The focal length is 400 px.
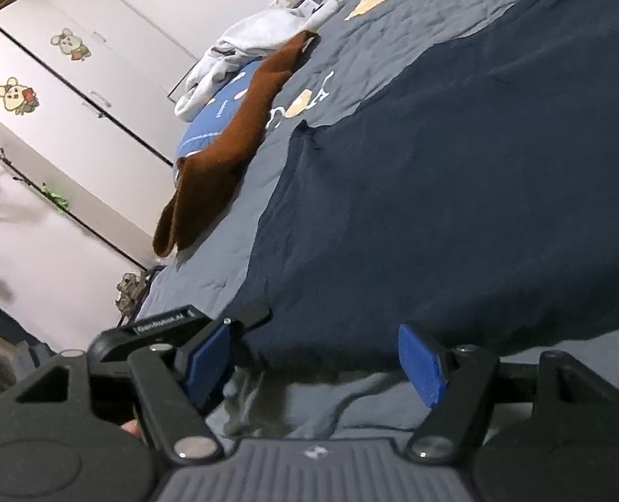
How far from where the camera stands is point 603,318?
0.442 feet

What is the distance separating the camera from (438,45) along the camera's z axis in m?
0.362

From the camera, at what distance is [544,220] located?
17.7 cm

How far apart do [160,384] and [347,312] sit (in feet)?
0.569

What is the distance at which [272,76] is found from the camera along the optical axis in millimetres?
745

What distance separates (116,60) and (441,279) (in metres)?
2.313

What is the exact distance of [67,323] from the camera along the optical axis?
1.896 m

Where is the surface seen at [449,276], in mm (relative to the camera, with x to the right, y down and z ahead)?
(73, 14, 203)

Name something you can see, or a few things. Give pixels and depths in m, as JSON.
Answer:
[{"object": "navy garment", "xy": [510, 150], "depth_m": 0.218}, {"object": "brown garment", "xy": [232, 140], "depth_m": 0.665}]

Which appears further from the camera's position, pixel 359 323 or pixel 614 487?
pixel 359 323

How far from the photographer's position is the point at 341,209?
31.3 cm

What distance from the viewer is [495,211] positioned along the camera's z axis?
205 millimetres

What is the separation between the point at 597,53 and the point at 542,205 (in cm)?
12.1

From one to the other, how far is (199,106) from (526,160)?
3.556 ft

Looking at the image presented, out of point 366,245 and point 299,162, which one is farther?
point 299,162

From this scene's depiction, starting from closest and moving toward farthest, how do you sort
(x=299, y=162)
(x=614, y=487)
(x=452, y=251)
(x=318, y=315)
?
(x=614, y=487)
(x=452, y=251)
(x=318, y=315)
(x=299, y=162)

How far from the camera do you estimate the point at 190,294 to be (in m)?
0.519

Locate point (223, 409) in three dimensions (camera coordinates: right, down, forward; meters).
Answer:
(-0.073, 0.136, 0.323)
